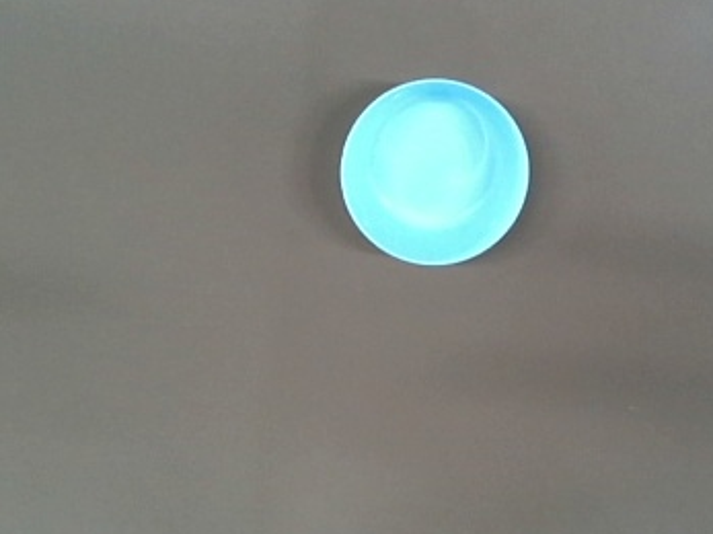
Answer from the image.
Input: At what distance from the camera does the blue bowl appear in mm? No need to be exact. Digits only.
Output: 545
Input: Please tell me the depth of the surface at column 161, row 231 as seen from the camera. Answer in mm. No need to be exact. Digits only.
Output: 571
